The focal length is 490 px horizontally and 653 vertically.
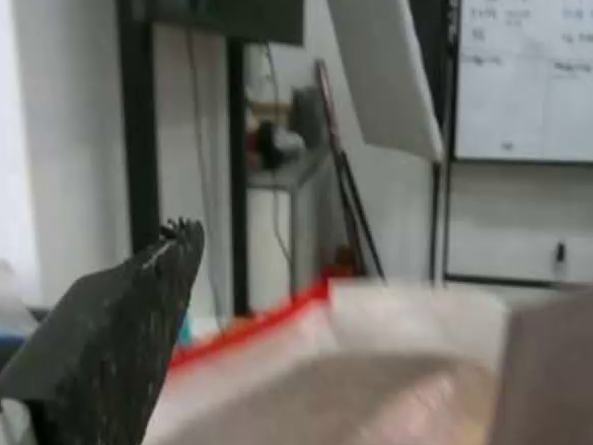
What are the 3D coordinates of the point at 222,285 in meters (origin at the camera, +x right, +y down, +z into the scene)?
(-0.208, 0.138, 1.481)

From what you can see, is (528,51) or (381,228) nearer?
(528,51)

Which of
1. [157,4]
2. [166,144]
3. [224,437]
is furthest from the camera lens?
[166,144]

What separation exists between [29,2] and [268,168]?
1325 millimetres

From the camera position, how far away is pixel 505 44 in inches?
98.20

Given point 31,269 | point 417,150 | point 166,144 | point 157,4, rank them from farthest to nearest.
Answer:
point 417,150 → point 166,144 → point 31,269 → point 157,4

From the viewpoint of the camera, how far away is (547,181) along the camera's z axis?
8.882ft

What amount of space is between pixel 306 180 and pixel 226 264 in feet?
2.525

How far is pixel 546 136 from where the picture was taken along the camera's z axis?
98.83 inches

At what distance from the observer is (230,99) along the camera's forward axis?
1.421 meters

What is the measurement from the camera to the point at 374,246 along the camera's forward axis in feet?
9.863

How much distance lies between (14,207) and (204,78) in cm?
59.7

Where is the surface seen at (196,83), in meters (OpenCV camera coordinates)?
(-0.237, -0.252, 1.257)

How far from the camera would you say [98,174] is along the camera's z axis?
922 mm

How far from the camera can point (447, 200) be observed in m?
2.733

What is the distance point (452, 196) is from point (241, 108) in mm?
1750

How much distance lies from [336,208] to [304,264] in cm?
80.3

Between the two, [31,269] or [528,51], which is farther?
[528,51]

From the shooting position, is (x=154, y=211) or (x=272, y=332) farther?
(x=154, y=211)

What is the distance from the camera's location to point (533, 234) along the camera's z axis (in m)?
2.782

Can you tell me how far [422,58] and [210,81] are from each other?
69.2 cm

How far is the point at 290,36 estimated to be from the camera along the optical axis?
1402mm

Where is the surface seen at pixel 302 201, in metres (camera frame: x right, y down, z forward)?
(0.031, -0.065, 2.091)
